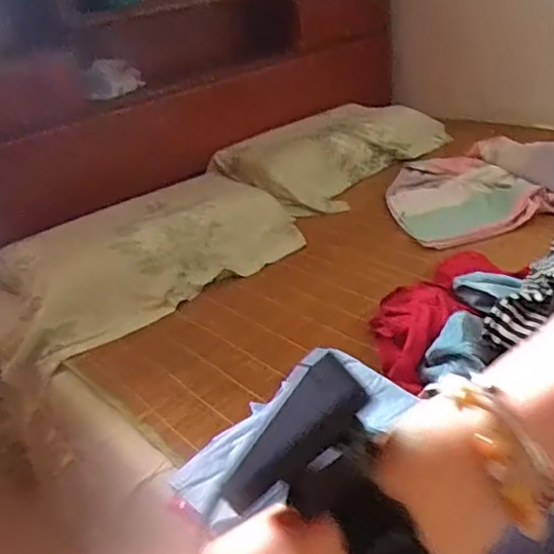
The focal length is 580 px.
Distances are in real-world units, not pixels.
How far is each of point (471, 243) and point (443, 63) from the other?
3.250 feet

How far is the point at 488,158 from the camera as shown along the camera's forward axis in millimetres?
1326

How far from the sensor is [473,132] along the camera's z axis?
1.605m

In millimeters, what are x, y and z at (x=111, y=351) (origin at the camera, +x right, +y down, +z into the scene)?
(-243, 109, 850)

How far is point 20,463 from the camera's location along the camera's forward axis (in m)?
1.111

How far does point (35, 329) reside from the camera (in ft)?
3.083

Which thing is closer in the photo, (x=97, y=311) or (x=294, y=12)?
(x=97, y=311)

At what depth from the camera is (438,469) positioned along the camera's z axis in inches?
8.81

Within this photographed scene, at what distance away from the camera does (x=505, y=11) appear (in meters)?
1.789

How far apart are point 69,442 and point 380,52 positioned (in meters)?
1.666

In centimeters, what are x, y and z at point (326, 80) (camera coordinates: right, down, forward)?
(17.7, -69.8, 205.9)

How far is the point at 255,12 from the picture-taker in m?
1.807

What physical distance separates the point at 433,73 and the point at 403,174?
0.696m

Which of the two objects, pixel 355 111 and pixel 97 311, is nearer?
pixel 97 311

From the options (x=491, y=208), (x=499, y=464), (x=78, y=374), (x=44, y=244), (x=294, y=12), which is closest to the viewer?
(x=499, y=464)

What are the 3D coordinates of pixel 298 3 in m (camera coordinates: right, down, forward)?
(0.067, -0.875, 1.856)

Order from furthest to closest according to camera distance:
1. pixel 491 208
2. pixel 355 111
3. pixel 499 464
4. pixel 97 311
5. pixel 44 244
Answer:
pixel 355 111
pixel 491 208
pixel 44 244
pixel 97 311
pixel 499 464

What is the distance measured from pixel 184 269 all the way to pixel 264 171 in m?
0.453

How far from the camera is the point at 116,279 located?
96.4cm

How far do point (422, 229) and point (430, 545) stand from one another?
102.0 cm

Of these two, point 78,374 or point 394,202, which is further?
point 394,202

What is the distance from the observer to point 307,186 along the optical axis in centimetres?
138.9

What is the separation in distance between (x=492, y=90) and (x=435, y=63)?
20.5cm
